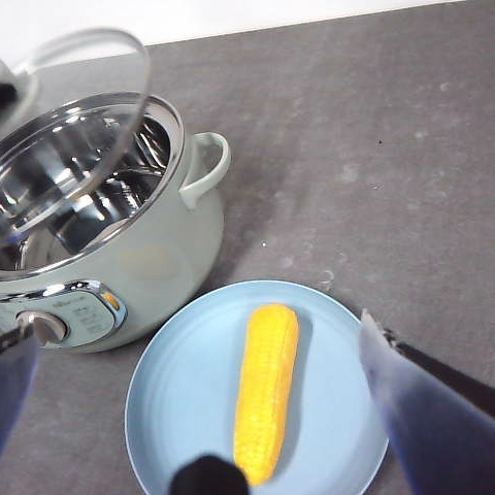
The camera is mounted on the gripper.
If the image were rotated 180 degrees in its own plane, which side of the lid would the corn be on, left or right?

Left

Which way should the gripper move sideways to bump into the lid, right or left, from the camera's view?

Left

